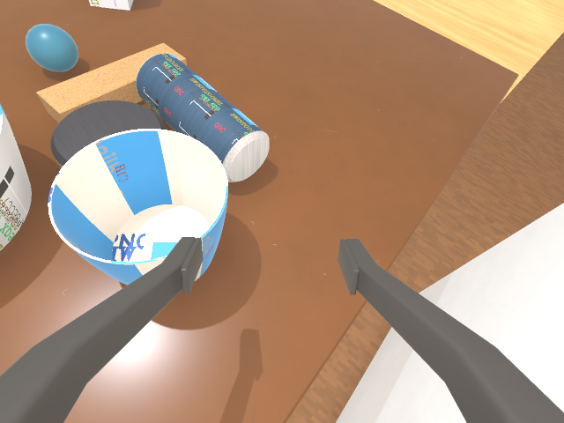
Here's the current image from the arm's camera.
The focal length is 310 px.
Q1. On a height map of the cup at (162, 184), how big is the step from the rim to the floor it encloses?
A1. 7 centimetres

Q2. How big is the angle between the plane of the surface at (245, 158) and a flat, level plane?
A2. 90 degrees

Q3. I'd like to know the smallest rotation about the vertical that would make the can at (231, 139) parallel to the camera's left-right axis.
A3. 45 degrees

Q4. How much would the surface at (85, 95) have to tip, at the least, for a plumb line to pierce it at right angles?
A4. 1 degree

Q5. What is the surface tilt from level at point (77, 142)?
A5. 0 degrees

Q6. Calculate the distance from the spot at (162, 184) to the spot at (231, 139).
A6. 6 centimetres

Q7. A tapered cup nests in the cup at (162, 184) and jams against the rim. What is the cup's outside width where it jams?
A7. 9 centimetres

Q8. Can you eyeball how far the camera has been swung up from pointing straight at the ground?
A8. 34 degrees

